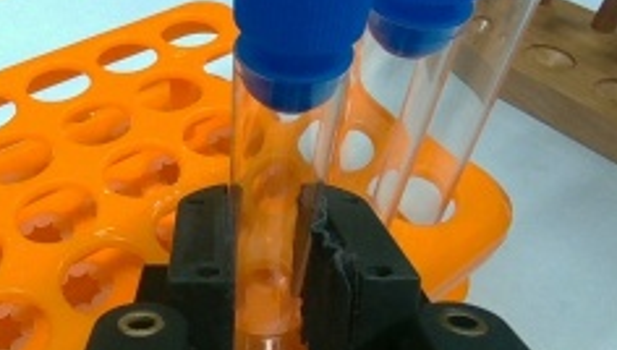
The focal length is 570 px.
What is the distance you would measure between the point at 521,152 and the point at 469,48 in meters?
0.14

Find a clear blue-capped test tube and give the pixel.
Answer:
[288, 100]

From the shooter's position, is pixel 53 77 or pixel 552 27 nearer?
pixel 53 77

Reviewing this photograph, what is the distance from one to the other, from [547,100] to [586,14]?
6.6 centimetres

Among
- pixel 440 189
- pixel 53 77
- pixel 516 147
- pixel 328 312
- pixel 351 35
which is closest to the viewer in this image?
pixel 351 35

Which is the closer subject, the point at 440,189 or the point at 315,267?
the point at 315,267

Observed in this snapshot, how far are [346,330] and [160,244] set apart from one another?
0.06m

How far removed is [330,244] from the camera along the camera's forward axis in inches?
3.16

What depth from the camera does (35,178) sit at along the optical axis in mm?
125

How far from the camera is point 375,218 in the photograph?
0.09 metres

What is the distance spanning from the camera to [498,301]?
175 mm

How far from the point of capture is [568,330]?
0.17 metres

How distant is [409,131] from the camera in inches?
3.28

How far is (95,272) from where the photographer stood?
110mm

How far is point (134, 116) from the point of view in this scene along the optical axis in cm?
14.6

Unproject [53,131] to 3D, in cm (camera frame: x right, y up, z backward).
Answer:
(-6.5, 1.1, -13.8)

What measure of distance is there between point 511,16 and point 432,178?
0.04 m

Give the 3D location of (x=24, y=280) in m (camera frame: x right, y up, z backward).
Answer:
(-0.056, -0.021, -0.105)
